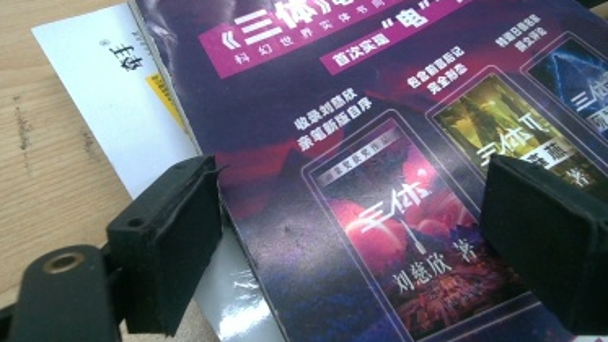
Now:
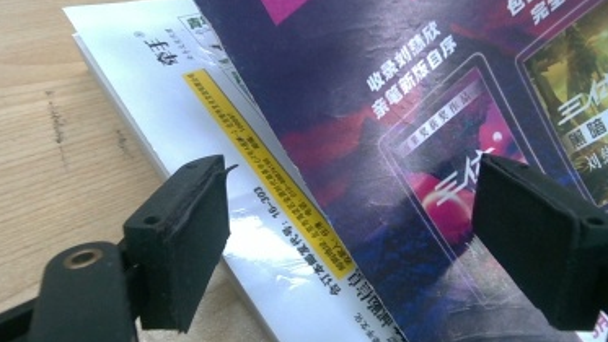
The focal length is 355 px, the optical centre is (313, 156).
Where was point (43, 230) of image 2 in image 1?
[1, 242]
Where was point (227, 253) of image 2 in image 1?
hidden
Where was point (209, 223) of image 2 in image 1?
on the gripper
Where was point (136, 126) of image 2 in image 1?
[93, 127]
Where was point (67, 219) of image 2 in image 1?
[28, 229]
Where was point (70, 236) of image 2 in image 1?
[30, 248]
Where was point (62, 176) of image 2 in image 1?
[25, 184]
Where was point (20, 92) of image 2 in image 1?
out of view
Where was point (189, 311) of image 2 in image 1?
on the gripper
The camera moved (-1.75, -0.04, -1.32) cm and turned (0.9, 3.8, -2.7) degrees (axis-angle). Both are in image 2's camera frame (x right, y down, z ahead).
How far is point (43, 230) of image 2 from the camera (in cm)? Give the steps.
Same point in image 1: (1, 242)
Lens distortion: small
Without the rotation = (1, 242) rotated by (-0.9, -3.8, 2.7) degrees = (-49, 237)
Parallax in x = -49 − 43 = -92 px
Pixels from centre = -49 − 313 = -362 px
Depth = (focal length × move right − pixels from centre × move ahead) / parallax = (355 × (-1.75) − (-362) × (-1.32)) / (-92) = (-621.25 − 477.84) / (-92) = -1099.09 / (-92) = 11.9 cm
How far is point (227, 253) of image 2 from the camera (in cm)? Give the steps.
Same point in image 1: hidden, so can't triangulate
Depth ≈ 10.5 cm
